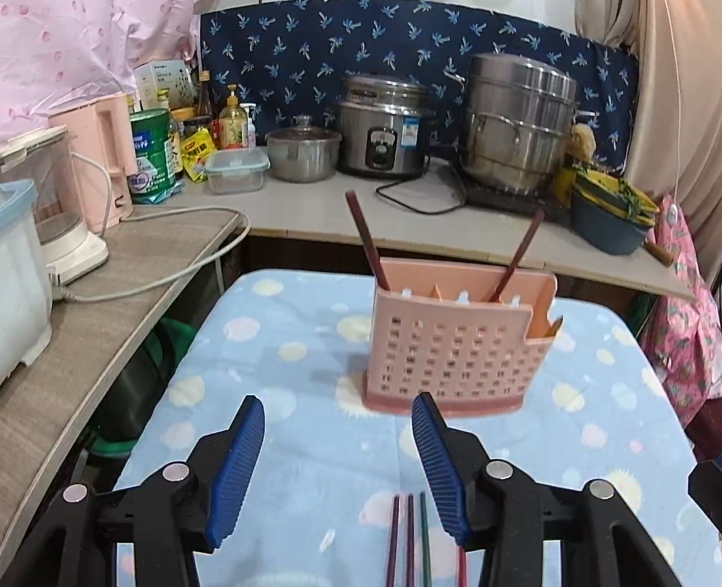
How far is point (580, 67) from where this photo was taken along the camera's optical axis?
0.841 meters

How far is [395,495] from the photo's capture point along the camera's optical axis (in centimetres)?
28.8

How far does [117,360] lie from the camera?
0.307 metres

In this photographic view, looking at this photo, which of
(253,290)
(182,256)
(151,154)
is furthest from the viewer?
(151,154)

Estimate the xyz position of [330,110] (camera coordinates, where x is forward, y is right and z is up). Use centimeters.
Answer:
(106.2, -9.2, 59.3)

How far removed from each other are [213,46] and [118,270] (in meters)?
0.941

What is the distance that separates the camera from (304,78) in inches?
39.45

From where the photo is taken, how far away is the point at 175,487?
6.4 centimetres

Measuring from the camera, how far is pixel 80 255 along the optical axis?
416 millimetres

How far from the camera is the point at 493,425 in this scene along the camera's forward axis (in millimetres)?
356

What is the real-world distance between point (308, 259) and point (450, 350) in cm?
44.8

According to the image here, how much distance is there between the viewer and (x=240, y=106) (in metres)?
0.925

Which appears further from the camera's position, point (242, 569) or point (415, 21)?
point (415, 21)

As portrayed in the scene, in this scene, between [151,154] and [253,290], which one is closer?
[253,290]

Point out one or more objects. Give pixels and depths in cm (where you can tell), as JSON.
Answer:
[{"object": "steamer pot", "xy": [517, 125], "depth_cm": 67.1}, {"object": "counter", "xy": [312, 213], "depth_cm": 69.1}, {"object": "rice cooker", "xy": [381, 131], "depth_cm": 80.3}, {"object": "pink perforated utensil holder", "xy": [452, 343], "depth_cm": 31.2}, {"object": "blue dotted tablecloth", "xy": [288, 490], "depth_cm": 28.4}, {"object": "pink kettle", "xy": [100, 156]}]

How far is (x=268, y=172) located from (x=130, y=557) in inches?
35.02

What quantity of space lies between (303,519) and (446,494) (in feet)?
0.794

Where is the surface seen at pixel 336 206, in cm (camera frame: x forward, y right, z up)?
(73.0, -5.0, 17.9)
